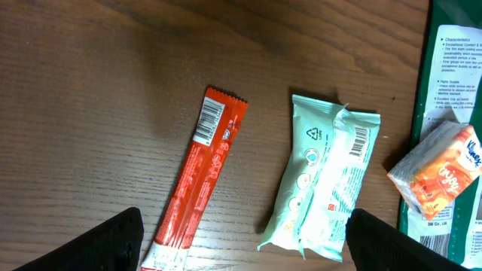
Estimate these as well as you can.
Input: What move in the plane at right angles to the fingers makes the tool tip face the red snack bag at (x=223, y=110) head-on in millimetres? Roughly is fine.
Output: 14 mm left, 9 mm up
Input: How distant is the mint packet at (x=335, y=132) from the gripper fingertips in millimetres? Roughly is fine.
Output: about 120 mm
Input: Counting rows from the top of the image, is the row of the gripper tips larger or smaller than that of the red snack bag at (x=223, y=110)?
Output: larger
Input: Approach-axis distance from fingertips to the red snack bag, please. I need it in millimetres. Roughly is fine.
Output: about 100 mm
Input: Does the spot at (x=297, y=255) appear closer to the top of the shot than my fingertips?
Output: no
